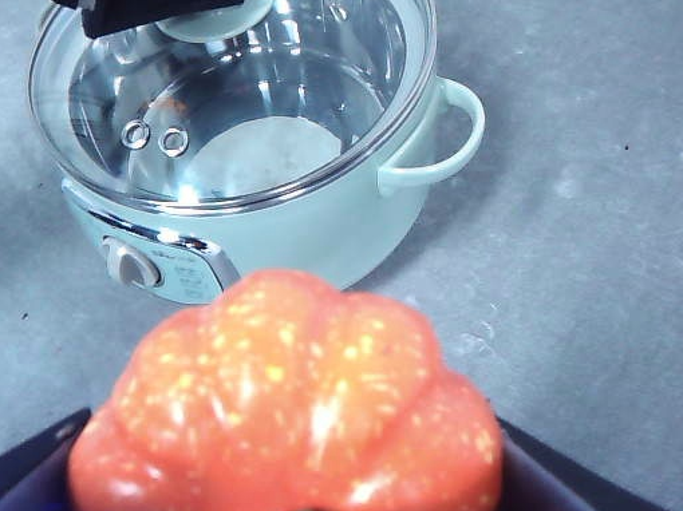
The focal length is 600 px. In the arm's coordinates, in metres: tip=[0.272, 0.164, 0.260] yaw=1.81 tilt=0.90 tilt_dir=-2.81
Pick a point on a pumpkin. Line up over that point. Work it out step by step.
Pumpkin: pixel (289, 430)
Where the gripper would land: (286, 424)
Offset right in the image: about 0.005 m
Offset up in the image: about -0.016 m
Image right, in the arm's axes = (cos(yaw), sin(yaw)) = (cos(1.81), sin(1.81)) = (-0.237, 0.972)
Image up, in the arm's axes = (-sin(yaw), cos(yaw)) = (-0.972, -0.237)
Move = offset right * image right + offset up * image up = 0.005 * (-0.237, 0.972) + (-0.016) * (-0.972, -0.237) = (0.014, 0.009) m
Target = tip + move = (0.272, 0.164) + (0.014, 0.009) = (0.286, 0.173) m
Length of the move = sqrt(0.014^2 + 0.009^2) = 0.017 m
Lined up before moving (within 0.02 m)? 0.017 < 0.02, so yes
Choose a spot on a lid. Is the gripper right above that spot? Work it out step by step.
Lid: pixel (251, 98)
Where the gripper would land: (286, 424)
Offset right in the image: about -0.049 m
Offset up in the image: about 0.333 m
Image right, in the arm's axes = (cos(yaw), sin(yaw)) = (cos(1.81), sin(1.81)) = (-0.237, 0.972)
Image up, in the arm's axes = (-sin(yaw), cos(yaw)) = (-0.972, -0.237)
Move = offset right * image right + offset up * image up = -0.049 * (-0.237, 0.972) + 0.333 * (-0.972, -0.237) = (-0.312, -0.127) m
Target = tip + move = (0.272, 0.164) + (-0.312, -0.127) = (-0.040, 0.037) m
Length of the move = sqrt((-0.312)^2 + (-0.127)^2) = 0.337 m
Lined up (within 0.02 m)? 0.337 >= 0.02, so no
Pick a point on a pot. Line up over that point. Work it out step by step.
Pot: pixel (289, 238)
Where the gripper would land: (286, 424)
Offset right in the image: about -0.013 m
Offset up in the image: about 0.153 m
Image right, in the arm's axes = (cos(yaw), sin(yaw)) = (cos(1.81), sin(1.81)) = (-0.237, 0.972)
Image up, in the arm's axes = (-sin(yaw), cos(yaw)) = (-0.972, -0.237)
Move = offset right * image right + offset up * image up = -0.013 * (-0.237, 0.972) + 0.153 * (-0.972, -0.237) = (-0.146, -0.049) m
Target = tip + move = (0.272, 0.164) + (-0.146, -0.049) = (0.126, 0.115) m
Length of the move = sqrt((-0.146)^2 + (-0.049)^2) = 0.154 m
Lined up before moving (within 0.02 m)? 0.154 >= 0.02, so no
